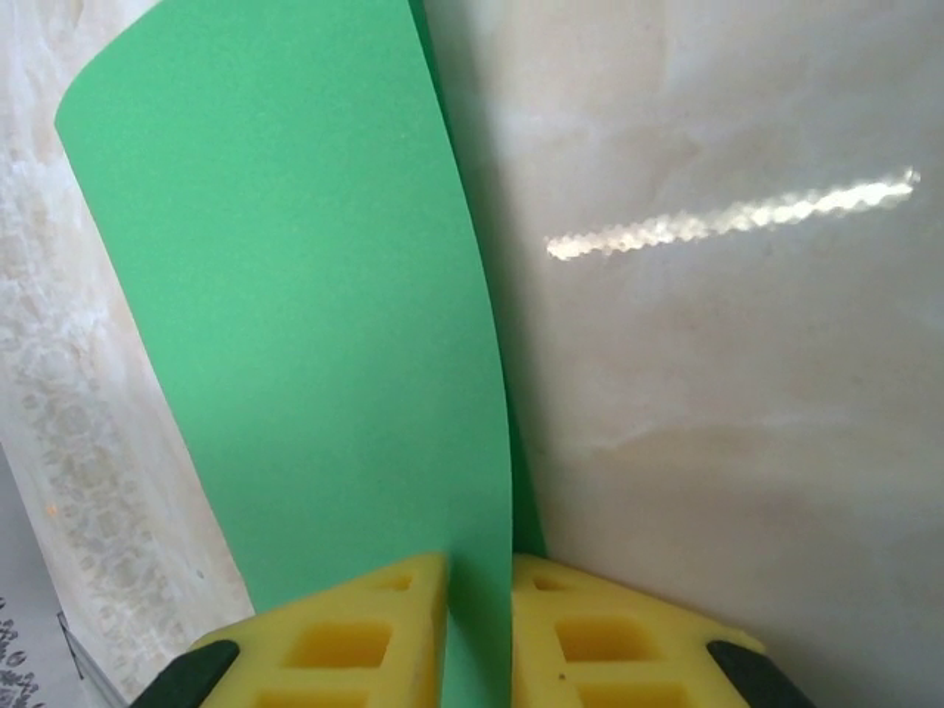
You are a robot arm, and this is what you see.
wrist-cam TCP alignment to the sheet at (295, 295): Left 1.3 in; up 1.4 in.
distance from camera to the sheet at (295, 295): 4.2 in.
